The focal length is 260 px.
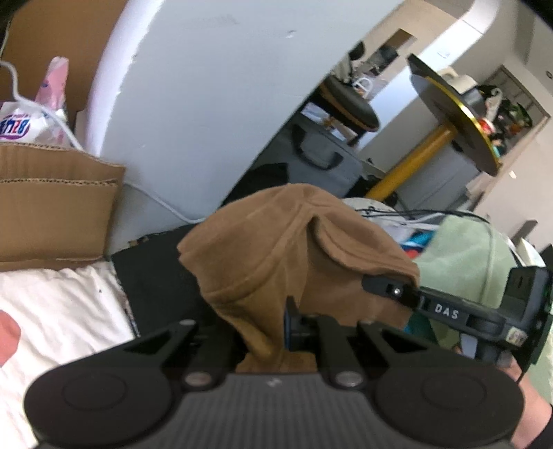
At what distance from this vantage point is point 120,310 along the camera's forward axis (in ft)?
0.993

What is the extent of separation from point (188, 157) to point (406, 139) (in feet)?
7.064

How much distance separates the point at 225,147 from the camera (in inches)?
12.10

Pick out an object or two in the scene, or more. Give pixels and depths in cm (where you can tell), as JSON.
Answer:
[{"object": "brown garment", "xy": [277, 249]}, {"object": "cardboard box", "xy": [51, 207]}, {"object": "black cloth", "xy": [155, 283], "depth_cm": 28.3}, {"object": "bed", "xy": [51, 311]}, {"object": "white board", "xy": [207, 86], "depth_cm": 21.8}]

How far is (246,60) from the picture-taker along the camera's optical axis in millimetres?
210

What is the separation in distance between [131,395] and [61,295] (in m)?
0.329

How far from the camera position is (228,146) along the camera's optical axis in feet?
1.012

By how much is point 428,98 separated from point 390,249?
1.056 meters

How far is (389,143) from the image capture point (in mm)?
1856

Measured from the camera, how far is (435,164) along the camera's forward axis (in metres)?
2.130

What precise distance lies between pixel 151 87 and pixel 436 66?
79.71 inches

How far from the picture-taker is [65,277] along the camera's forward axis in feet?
0.881

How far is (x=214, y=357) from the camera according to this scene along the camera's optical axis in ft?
0.235

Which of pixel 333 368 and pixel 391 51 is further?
pixel 391 51

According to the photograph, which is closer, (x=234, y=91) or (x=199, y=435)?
(x=199, y=435)

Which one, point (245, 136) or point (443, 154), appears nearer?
point (245, 136)

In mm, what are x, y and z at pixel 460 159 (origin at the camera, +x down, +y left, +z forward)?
(-831, -1838, 1915)

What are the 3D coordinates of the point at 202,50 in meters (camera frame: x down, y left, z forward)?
(-0.178, 0.066, 0.177)
